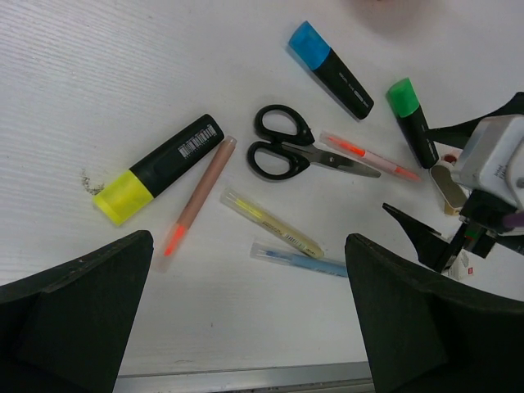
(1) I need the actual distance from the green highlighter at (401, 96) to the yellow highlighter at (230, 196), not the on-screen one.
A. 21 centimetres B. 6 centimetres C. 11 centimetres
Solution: A
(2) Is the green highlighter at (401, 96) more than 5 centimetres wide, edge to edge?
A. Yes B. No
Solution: B
